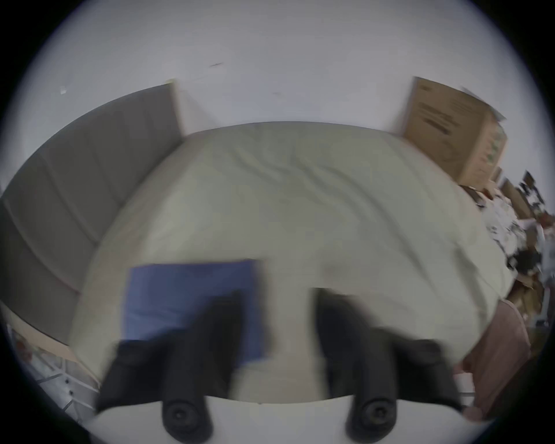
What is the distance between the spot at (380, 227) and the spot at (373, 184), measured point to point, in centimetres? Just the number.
17.4
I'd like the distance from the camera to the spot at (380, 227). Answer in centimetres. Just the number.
31.6
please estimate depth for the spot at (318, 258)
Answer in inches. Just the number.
10.8
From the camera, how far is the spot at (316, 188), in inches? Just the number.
15.9
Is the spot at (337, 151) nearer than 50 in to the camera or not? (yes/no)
Yes
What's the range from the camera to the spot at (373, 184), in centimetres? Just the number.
42.4
